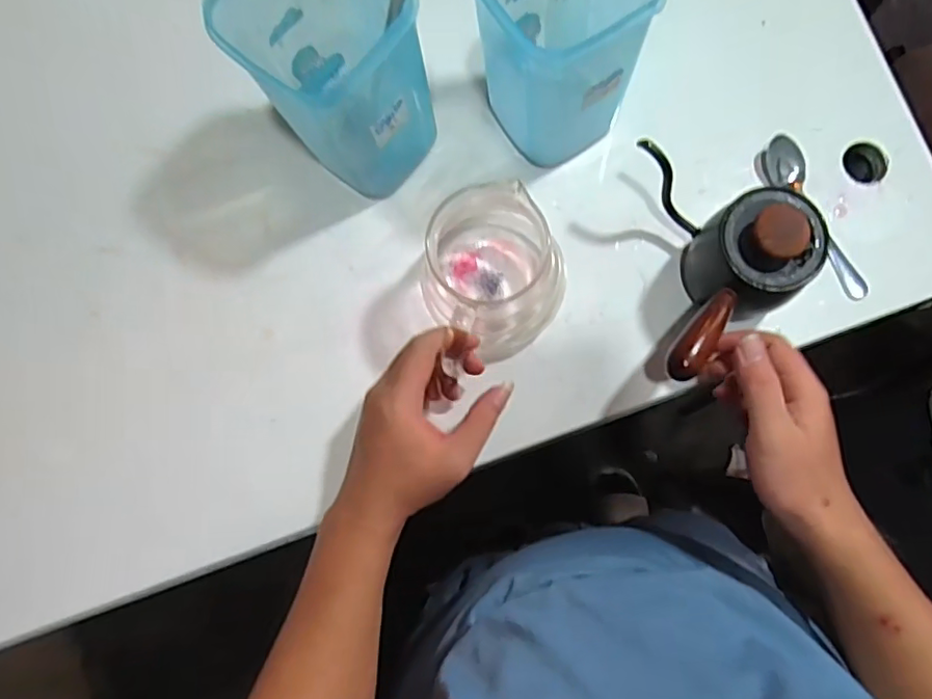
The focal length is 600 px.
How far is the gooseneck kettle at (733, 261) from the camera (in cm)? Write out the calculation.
Opposite edges: (666, 157), (668, 373)
Actual size across the line of sight ≈ 14.9 cm
Size in the image = √((668 - 666)² + (373 - 157)²) = 216 px
Depth = focal length × actual size / size in the image = 600 × 14.9 / 216 = 41.4 cm
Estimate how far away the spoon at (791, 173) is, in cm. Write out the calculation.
Opposite edges: (772, 138), (853, 300)
Actual size across the line of sight ≈ 14.0 cm
Size in the image = √((853 - 772)² + (300 - 138)²) = 181 px
Depth = focal length × actual size / size in the image = 600 × 14.0 / 181 = 46.4 cm
